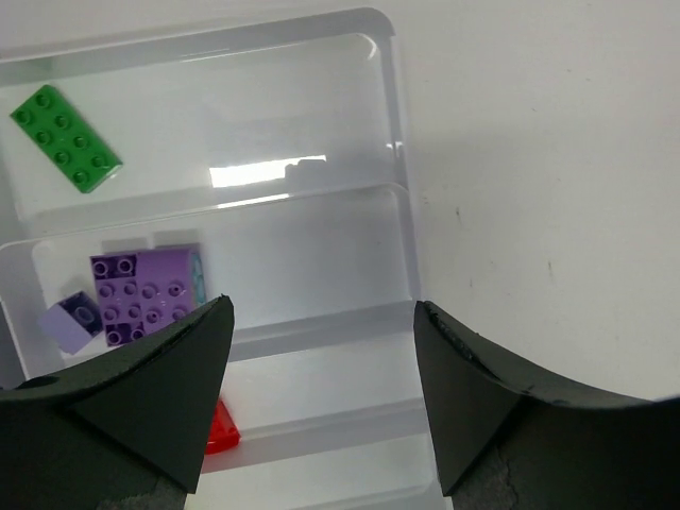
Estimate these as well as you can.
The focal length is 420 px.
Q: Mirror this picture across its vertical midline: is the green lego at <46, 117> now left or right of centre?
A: Right
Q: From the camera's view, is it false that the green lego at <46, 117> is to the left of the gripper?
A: No
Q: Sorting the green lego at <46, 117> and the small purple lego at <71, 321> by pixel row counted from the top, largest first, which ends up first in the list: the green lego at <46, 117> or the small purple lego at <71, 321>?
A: The small purple lego
